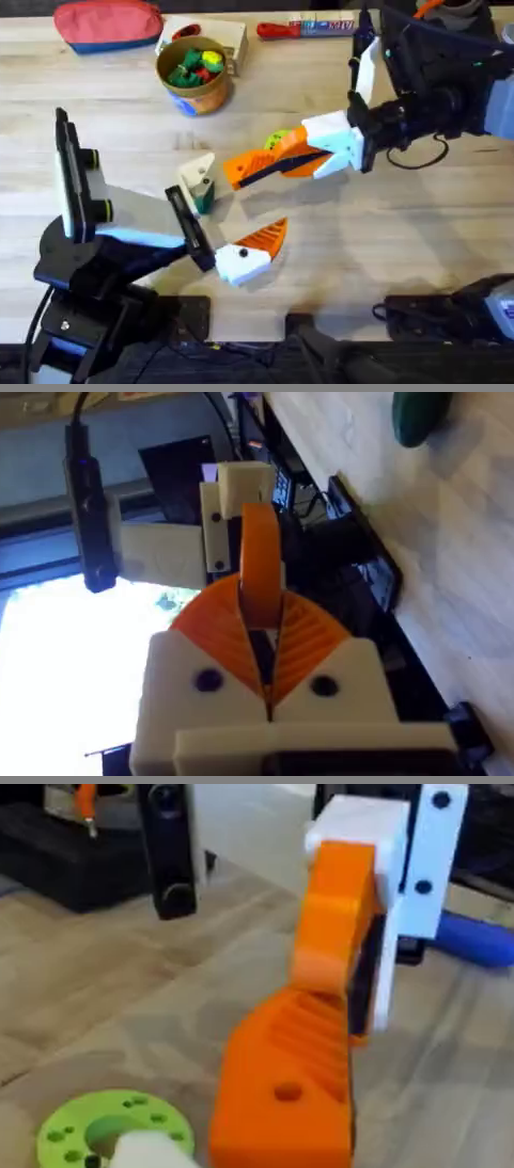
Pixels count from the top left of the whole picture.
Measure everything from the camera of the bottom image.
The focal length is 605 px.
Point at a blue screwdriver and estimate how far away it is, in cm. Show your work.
Location: (479, 937)
Opposite edges: (470, 961), (485, 922)
Size in the image = √((485 − 470)² + (961 − 922)²) = 42 px
Real size ≈ 4.6 cm
Distance = focal length × real size / size in the image = 605 × 4.6 / 42 = 66.3 cm
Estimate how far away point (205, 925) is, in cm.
64.9
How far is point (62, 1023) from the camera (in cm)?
46.4
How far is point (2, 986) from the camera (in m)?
0.491
